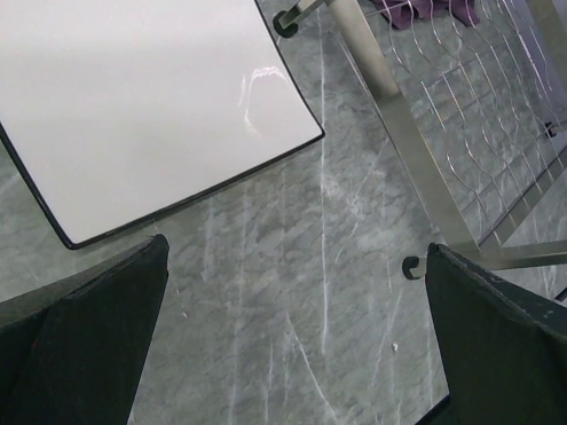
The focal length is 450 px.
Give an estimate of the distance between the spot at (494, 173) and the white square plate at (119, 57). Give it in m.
0.445 m
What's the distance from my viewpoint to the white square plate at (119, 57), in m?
0.314 m
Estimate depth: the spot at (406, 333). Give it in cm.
42.1 cm
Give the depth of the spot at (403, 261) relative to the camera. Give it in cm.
43.4 cm
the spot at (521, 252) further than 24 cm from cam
yes
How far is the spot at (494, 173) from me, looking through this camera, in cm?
54.2 cm
